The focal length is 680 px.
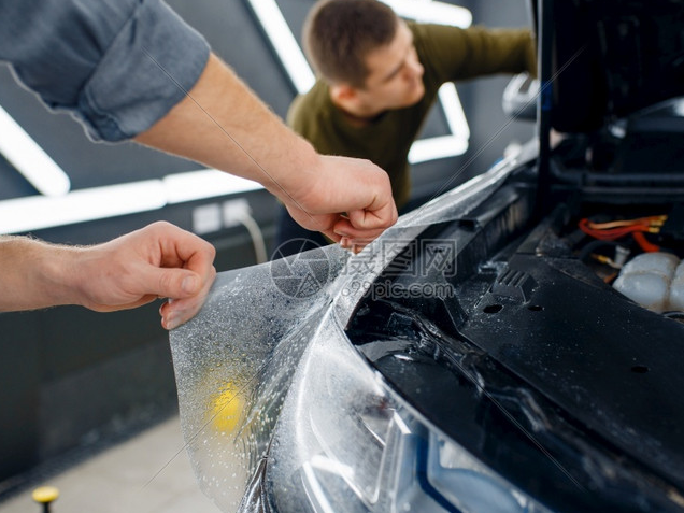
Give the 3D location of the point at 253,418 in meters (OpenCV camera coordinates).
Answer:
(-0.11, 0.20, 0.83)

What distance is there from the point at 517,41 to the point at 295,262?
1543 mm

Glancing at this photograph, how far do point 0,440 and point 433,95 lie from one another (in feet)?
5.37

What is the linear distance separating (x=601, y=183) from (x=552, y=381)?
766 mm

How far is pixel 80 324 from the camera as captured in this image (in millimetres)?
2143

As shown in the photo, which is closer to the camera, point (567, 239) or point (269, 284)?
point (269, 284)

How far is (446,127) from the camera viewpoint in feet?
16.1

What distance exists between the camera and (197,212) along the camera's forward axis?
280cm

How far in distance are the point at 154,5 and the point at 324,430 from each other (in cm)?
46

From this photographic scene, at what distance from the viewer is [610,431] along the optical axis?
593 millimetres

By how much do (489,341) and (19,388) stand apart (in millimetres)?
1660

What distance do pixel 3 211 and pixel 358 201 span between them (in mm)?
1655

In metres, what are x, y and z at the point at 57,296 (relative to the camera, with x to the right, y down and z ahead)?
(-0.36, 0.05, 0.88)

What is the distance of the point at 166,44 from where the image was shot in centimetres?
63

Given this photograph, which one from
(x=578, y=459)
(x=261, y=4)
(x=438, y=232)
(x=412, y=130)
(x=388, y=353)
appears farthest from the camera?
(x=261, y=4)

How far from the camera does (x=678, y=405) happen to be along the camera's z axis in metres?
0.63

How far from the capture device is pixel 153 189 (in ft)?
8.53

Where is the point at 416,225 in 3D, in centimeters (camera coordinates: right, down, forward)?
(11, -5, 100)

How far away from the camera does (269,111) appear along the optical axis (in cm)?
73

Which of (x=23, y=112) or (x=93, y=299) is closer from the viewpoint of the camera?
(x=93, y=299)

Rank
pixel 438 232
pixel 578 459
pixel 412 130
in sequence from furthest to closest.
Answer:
pixel 412 130 → pixel 438 232 → pixel 578 459

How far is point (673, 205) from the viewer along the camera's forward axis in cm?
128

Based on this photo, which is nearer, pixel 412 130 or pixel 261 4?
pixel 412 130
